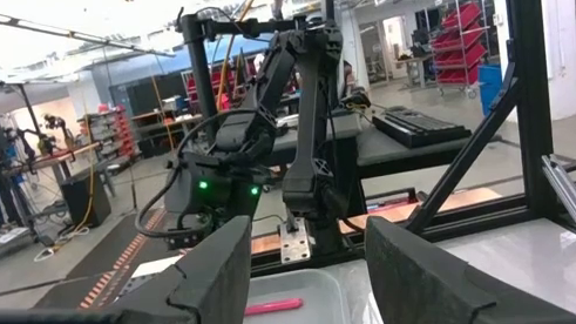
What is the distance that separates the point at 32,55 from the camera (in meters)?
4.795

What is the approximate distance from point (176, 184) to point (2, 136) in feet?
14.512

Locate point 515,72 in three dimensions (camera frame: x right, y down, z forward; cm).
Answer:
(34.2, -13.5, 58.2)

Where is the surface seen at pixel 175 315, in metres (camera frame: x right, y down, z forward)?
(-0.016, 0.022, 0.053)

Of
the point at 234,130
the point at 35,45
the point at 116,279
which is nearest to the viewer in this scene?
the point at 234,130

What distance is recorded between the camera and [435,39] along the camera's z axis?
15.871 feet

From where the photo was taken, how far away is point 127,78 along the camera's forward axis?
5064 millimetres

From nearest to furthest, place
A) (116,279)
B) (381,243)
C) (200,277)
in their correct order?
(200,277), (381,243), (116,279)

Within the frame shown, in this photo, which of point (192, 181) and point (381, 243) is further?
point (192, 181)

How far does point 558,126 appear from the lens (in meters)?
3.396

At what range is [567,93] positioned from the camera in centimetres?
352.6

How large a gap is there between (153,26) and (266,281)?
4887 millimetres

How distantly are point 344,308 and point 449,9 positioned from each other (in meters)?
5.172

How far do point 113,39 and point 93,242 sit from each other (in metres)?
2.732

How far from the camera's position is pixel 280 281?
599 mm

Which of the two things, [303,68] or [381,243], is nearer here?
[381,243]

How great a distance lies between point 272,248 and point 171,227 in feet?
0.952

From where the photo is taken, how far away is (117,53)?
16.401 feet

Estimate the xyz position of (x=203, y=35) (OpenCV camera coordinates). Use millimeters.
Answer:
(-235, -349, 1045)

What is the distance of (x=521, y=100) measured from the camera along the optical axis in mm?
593

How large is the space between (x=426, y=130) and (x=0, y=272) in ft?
12.688

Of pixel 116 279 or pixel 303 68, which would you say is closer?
pixel 303 68

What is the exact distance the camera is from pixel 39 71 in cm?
487.3
